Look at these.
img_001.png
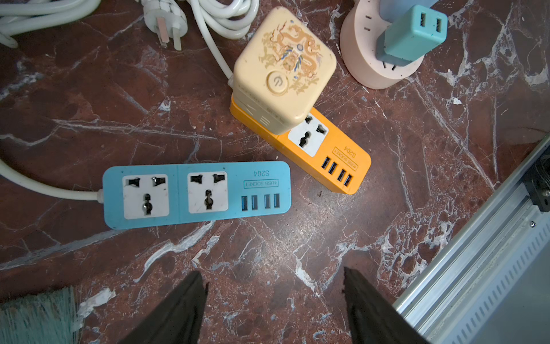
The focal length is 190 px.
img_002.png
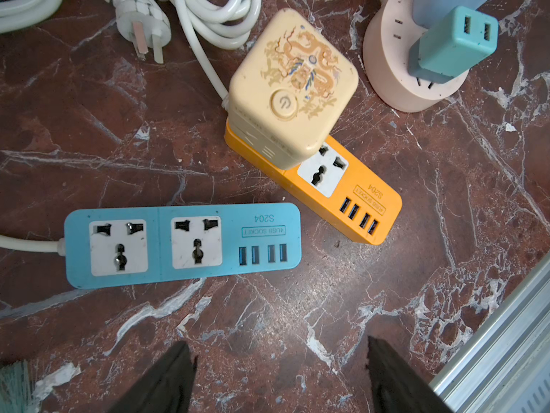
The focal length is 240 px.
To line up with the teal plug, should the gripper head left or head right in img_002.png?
Right.
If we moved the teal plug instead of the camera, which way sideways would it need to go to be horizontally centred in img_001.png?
Left.
